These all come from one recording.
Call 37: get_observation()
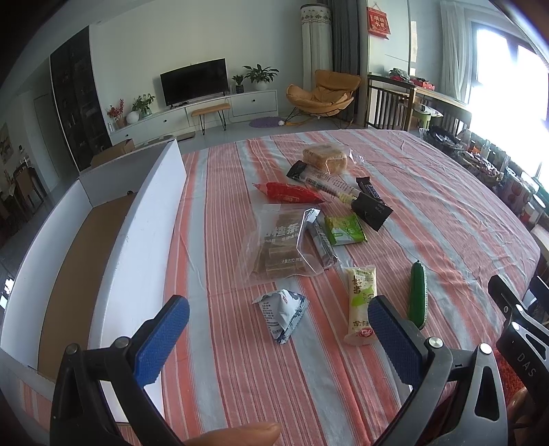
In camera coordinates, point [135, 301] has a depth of 6.7 inches.
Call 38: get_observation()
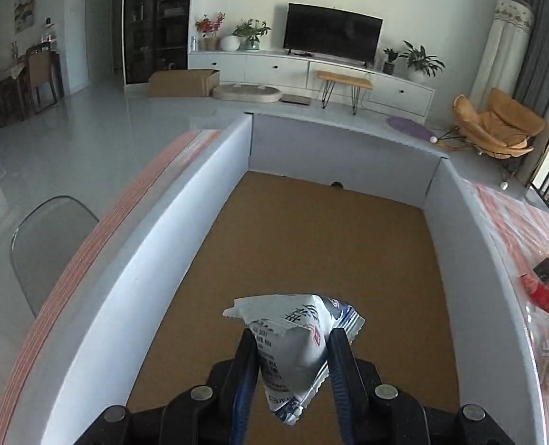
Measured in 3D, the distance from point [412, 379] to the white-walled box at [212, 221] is 11.5 inches.
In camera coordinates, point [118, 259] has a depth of 7.4 inches.
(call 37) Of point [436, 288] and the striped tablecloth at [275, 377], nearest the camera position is the striped tablecloth at [275, 377].
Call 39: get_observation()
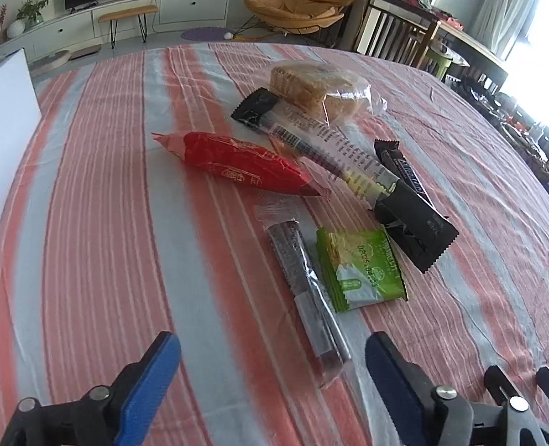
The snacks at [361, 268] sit 6.5 inches from the camera.
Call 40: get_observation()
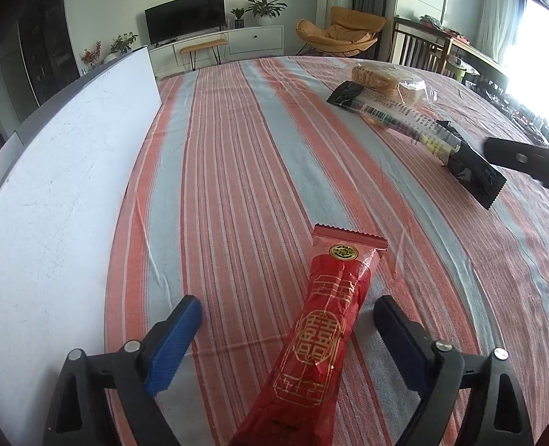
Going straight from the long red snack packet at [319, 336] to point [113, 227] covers 6.3 inches.
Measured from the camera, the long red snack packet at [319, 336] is 3.0 inches away.
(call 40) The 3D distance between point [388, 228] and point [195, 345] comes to 5.3 inches.
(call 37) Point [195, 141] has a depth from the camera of 84.0 inches.
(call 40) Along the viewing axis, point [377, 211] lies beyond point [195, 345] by 1.8 inches.
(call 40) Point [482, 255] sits 4.7 inches from the camera.
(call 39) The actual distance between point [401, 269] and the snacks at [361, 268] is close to 1.6 inches.
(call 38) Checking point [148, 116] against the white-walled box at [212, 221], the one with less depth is the white-walled box at [212, 221].
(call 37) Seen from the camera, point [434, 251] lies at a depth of 10.2 inches.
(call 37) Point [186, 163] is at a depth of 20.0 inches.
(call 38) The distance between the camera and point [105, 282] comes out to 6.8 inches.
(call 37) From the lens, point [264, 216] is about 12.4 inches away.
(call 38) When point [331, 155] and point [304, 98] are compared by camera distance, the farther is point [304, 98].
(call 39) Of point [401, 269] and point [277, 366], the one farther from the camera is point [401, 269].
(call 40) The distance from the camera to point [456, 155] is 6.1 inches.
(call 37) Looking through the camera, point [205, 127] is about 92.4 inches away.
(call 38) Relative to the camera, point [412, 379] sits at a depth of 8.8 inches.
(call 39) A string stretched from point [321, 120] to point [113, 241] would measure 7.2 inches.
